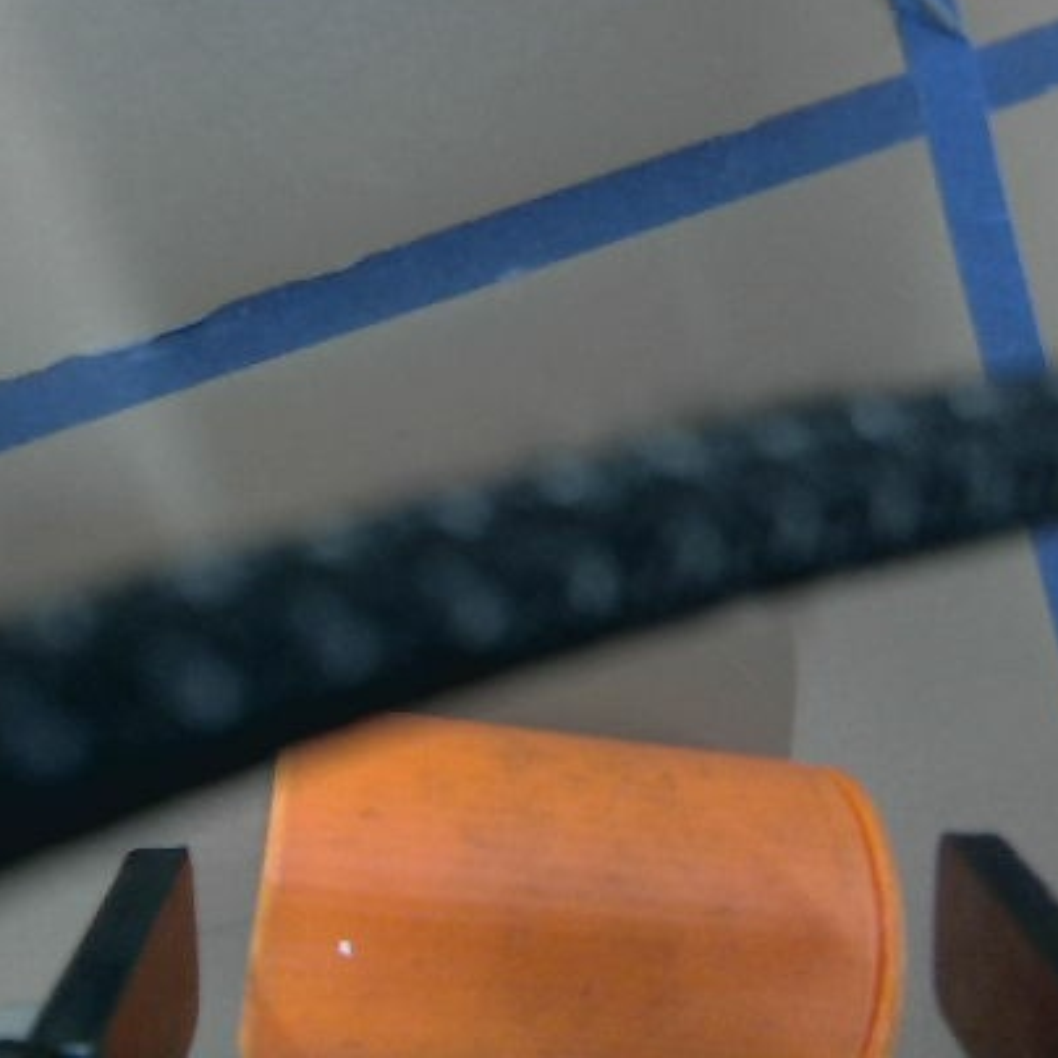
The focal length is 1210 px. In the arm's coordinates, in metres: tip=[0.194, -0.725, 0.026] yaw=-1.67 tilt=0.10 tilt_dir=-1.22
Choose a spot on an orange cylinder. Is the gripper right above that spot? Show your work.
Orange cylinder: at (485, 889)
Spot straight below the gripper: (554, 869)
Gap right in the picture ≈ -0.010 m
Gap up in the picture ≈ 0.003 m
Picture right, in the arm's axes = (cos(yaw), sin(yaw)) = (cos(-1.67), sin(-1.67)) = (-0.099, -0.995)
Picture up, in the arm's axes = (-sin(yaw), cos(yaw)) = (0.995, -0.099)
Move = gap right × picture right + gap up × picture up = -0.010 × (-0.099, -0.995) + 0.003 × (0.995, -0.099) = (0.004, 0.010) m
Goal = tip + move = (0.194, -0.725) + (0.004, 0.010) = (0.198, -0.715) m
Length of the move = √(0.004² + 0.010²) = 0.011 m
Lined up (within 0.02 m)? 0.011 < 0.02, so yes
